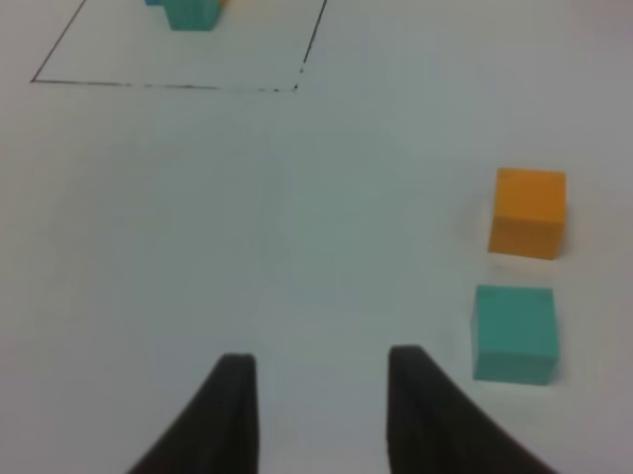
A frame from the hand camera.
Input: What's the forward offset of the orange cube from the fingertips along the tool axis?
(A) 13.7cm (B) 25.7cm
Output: (B)
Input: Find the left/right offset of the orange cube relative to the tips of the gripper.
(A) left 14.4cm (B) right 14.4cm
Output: (B)
